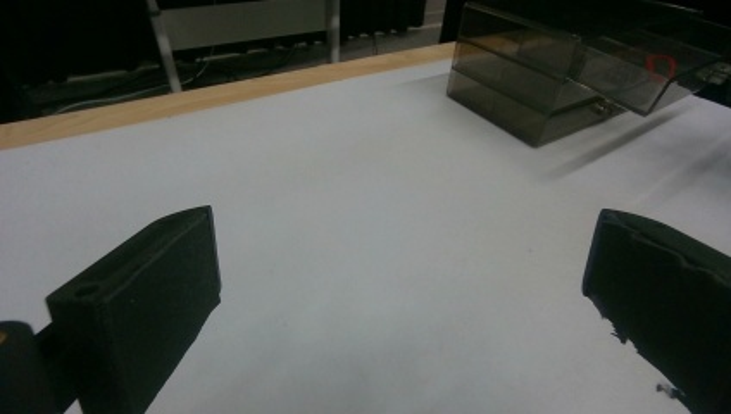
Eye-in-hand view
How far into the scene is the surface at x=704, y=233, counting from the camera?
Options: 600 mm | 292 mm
292 mm
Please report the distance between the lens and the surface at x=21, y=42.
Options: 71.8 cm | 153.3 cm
153.3 cm
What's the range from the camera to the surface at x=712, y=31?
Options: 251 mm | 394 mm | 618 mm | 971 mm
394 mm
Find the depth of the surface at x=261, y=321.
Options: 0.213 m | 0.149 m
0.213 m
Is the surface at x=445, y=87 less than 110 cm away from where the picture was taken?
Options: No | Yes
Yes
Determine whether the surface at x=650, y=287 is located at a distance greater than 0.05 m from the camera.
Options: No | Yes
Yes
